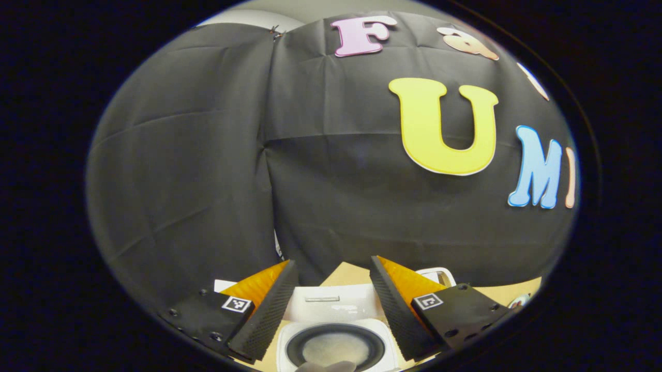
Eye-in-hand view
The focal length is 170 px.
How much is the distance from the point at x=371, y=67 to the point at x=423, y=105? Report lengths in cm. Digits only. 23.1
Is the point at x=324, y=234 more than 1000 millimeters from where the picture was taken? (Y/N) N
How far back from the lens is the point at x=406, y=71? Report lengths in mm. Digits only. 354
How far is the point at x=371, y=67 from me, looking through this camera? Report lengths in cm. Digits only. 40.0
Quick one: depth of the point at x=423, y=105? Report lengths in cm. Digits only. 37.2
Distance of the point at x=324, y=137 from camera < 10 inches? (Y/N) N
